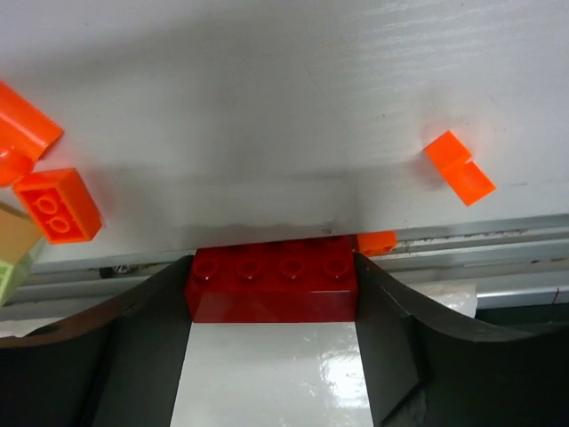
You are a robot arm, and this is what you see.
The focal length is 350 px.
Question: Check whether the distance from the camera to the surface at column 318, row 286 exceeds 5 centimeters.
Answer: yep

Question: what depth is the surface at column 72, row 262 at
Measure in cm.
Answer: Looks like 16.3 centimeters.

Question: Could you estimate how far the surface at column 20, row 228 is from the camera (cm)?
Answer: Somewhere near 12.2 centimeters.

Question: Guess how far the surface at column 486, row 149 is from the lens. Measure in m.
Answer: Approximately 0.108 meters.

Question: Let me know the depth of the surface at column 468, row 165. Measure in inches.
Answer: Its depth is about 4.2 inches.

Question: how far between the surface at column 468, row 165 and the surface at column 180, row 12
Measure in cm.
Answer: Straight line: 9.2 centimeters.

